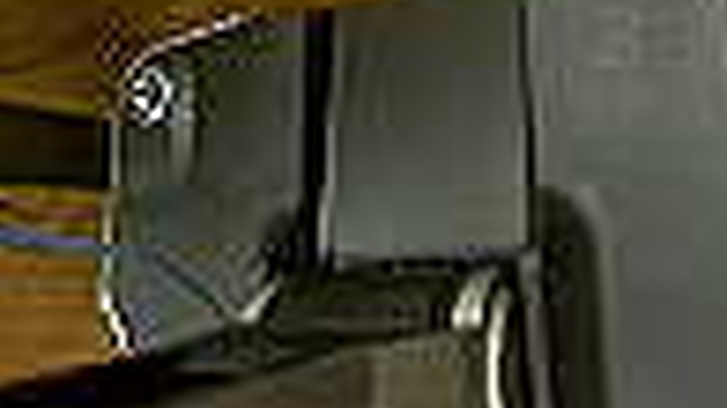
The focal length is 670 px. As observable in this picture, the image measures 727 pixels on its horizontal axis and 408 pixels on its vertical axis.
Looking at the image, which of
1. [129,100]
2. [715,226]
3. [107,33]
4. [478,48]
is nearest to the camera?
[715,226]

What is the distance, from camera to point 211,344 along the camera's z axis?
1.054ft

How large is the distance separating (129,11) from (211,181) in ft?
1.682

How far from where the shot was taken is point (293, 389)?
0.247 metres

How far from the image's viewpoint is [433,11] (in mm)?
555

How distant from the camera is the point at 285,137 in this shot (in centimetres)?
55.8

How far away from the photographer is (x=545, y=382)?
386 millimetres

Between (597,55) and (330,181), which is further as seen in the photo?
(330,181)

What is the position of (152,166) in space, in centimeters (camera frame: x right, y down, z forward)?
(-20.1, -3.6, 63.8)

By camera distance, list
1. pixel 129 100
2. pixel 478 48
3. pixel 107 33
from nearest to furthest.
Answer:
pixel 478 48 → pixel 129 100 → pixel 107 33

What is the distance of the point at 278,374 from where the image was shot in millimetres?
245

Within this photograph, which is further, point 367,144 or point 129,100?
point 129,100

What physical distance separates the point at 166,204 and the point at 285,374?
16.11 inches

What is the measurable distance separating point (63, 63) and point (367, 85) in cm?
68.6

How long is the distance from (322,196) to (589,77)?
230mm

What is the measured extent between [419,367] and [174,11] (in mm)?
745

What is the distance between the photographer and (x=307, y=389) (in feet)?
0.832

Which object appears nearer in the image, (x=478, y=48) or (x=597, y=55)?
(x=597, y=55)

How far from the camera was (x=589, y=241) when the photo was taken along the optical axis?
42.0cm

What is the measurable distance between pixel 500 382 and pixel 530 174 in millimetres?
160

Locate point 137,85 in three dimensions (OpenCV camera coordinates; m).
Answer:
(-0.218, -0.115, 0.643)

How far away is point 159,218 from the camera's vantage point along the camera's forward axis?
62.5 centimetres

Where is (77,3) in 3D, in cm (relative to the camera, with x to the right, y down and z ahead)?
(-44.4, -31.2, 103.0)
